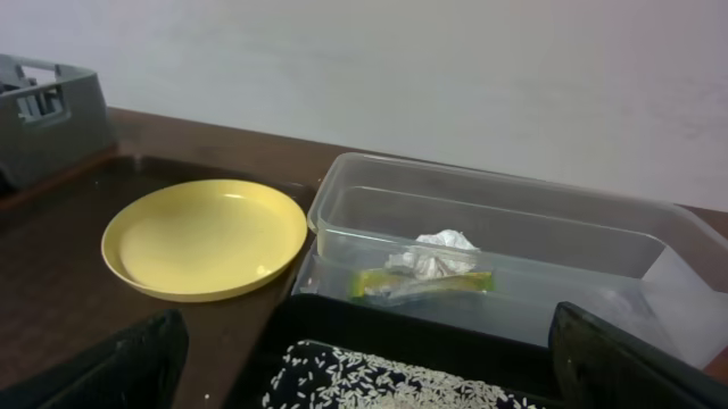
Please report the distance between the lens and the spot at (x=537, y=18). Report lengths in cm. 47.0
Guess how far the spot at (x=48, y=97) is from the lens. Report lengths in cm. 42.8
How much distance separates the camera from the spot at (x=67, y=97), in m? 0.447
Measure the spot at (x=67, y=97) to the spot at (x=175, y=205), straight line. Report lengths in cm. 21.3
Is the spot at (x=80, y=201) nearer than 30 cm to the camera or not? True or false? false
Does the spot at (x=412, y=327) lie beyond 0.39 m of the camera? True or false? false
